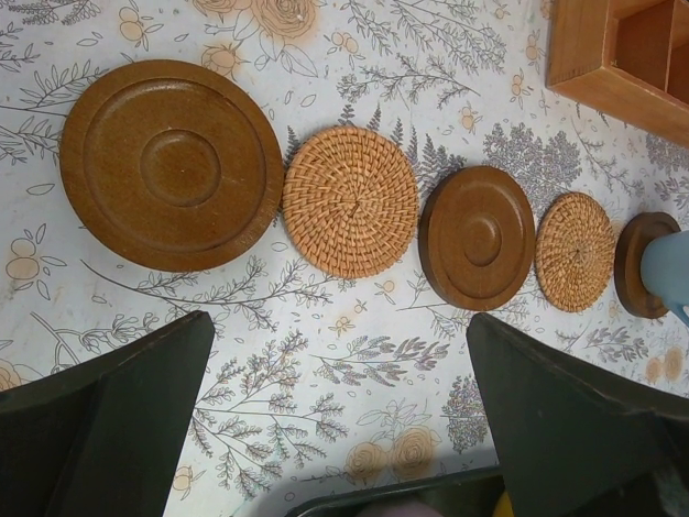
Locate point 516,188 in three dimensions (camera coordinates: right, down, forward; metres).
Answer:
(0.134, -0.054, 0.332)

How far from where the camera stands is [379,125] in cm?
28.8

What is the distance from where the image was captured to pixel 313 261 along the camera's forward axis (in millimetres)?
263

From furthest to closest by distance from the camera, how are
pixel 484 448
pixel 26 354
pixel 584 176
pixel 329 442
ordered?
pixel 584 176, pixel 484 448, pixel 329 442, pixel 26 354

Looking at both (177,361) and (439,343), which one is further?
(439,343)

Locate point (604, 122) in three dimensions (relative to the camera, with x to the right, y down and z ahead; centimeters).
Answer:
(24.4, -12.8, 39.7)

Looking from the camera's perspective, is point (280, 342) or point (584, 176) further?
point (584, 176)

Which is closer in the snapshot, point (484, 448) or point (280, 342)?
point (280, 342)

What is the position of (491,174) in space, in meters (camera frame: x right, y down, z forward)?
(0.110, -0.063, 0.320)

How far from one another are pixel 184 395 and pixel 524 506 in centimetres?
9.7

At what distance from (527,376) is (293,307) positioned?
0.18m

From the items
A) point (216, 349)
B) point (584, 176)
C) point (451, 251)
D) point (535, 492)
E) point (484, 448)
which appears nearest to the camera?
point (535, 492)

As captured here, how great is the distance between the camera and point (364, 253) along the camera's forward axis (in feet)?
0.92

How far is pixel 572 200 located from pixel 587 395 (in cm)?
34.1

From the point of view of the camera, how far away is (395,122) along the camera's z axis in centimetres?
29.4

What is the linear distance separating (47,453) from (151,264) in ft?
0.53

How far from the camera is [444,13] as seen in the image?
12.16 inches

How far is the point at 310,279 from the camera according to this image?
270mm

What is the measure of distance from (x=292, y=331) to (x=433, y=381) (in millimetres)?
120

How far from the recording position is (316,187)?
262mm

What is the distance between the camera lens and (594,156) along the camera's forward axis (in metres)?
0.39

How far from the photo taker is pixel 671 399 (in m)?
0.07

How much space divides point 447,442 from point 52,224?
29.7 centimetres
